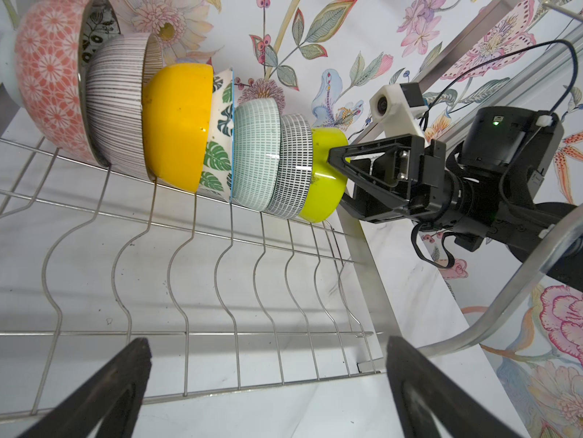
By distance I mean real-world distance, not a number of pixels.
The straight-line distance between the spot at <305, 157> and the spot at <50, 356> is 9.2 inches.
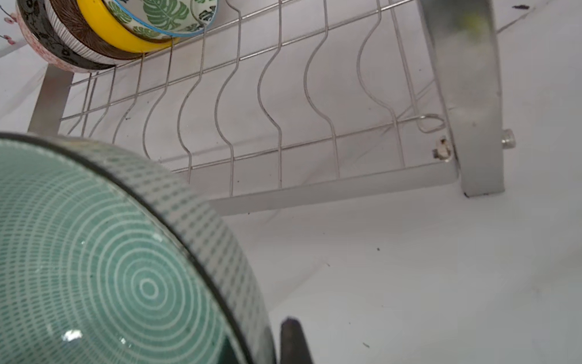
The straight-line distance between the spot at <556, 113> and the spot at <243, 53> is 9.5 inches.
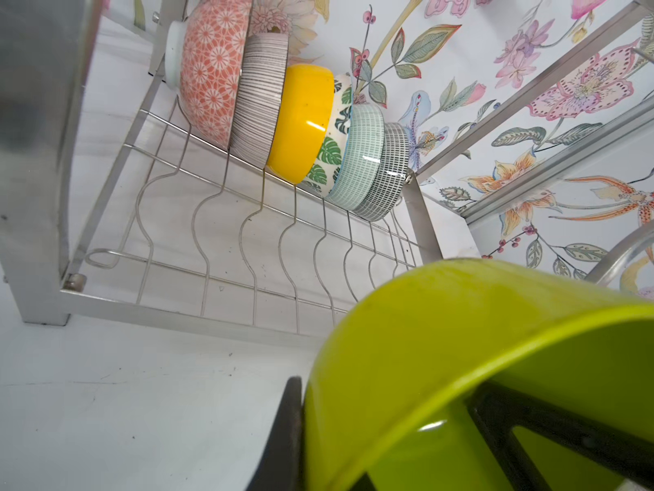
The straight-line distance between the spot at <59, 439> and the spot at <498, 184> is 32.9 inches.
